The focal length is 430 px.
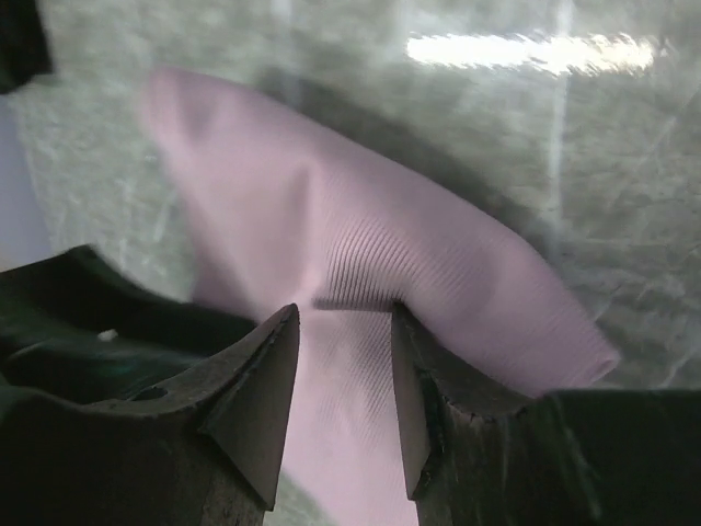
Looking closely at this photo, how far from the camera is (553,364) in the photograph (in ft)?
0.421

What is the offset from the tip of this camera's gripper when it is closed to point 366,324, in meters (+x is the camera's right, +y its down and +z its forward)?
(0.008, 0.004, 0.004)

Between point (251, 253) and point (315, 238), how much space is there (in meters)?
0.037

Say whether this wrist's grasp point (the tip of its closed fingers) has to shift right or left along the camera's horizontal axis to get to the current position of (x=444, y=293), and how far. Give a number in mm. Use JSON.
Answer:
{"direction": "right", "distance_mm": 31}

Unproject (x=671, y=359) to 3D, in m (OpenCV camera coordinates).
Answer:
(0.087, 0.028, 0.119)

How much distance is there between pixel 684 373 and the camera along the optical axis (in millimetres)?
118

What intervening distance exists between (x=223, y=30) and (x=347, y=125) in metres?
0.084

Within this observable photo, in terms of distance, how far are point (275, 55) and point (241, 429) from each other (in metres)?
0.155

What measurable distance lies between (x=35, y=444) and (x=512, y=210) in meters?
0.128

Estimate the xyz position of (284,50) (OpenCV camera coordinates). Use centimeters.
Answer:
(-3.1, -8.6, 17.7)

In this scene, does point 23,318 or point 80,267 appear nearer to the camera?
point 23,318

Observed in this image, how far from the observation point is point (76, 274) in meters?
0.227

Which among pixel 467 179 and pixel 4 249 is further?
pixel 4 249

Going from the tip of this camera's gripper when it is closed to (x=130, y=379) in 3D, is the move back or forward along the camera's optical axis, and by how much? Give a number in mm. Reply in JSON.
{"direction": "forward", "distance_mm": 28}

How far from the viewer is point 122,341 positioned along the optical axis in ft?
0.617

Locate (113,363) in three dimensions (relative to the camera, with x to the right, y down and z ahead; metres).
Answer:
(-0.102, 0.043, 0.178)

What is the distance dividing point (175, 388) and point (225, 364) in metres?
0.015

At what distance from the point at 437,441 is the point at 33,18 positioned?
425 millimetres

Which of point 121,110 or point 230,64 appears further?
point 121,110

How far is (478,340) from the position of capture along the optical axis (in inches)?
5.30

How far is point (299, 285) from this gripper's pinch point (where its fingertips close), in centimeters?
2.2

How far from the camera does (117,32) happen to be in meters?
0.261

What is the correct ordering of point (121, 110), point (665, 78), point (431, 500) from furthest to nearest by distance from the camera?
point (121, 110) → point (665, 78) → point (431, 500)

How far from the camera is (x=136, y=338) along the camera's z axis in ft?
0.727

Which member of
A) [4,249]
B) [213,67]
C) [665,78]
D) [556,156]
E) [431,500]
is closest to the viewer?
[431,500]

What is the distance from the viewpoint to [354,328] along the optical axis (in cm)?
15.6

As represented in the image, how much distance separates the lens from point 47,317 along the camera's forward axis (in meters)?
0.191
